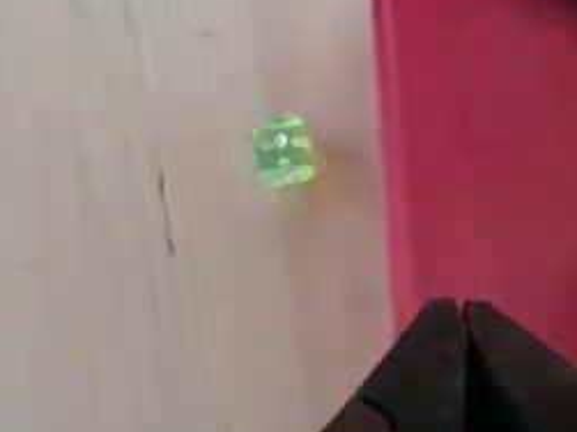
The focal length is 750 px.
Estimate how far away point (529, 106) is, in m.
0.192
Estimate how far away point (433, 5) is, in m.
0.199
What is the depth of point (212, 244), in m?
0.178
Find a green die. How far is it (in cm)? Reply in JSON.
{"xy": [286, 162], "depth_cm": 17.8}
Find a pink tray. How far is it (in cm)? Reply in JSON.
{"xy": [545, 155], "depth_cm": 18.8}
